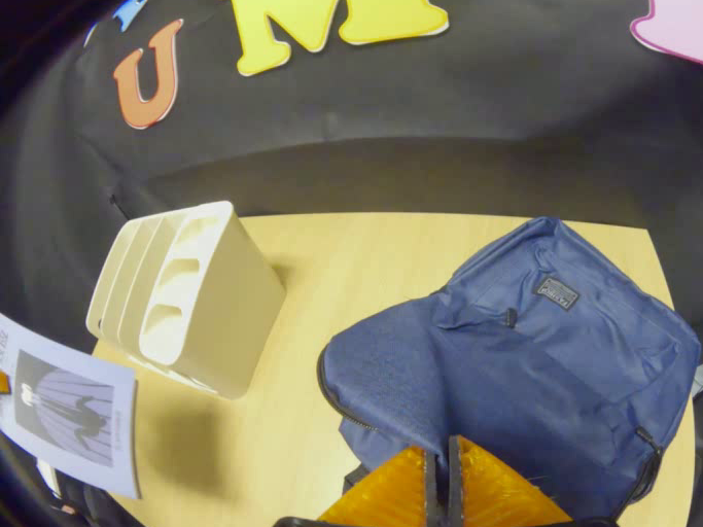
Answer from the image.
What's the camera depth reading for point (584, 320) in mm? Tell me briefly. Answer: 278 millimeters from the camera.
please estimate depth for point (194, 370)
(in mm) Tell me briefly. Answer: 329 millimeters, roughly.
Along the optical axis, what's the offset from point (644, 476) to point (236, 104) in mm? Tell me briefly. Answer: Point (236, 104) sits 361 millimeters further back.
Point (403, 177) is how far from the camera in mm? Tell me briefly. Answer: Roughly 492 millimeters from the viewpoint.
Q: distance between point (644, 476) and point (379, 281) in mm? Tell me briefly. Answer: Roughly 421 millimeters.
Work out how far point (618, 141) is from point (236, 104). (in mm) Tell me briefly. Answer: About 566 millimeters.
If you measured from the camera, would point (618, 141) or point (379, 281) be closer? Tell me briefly. Answer: Point (618, 141) is closer to the camera.
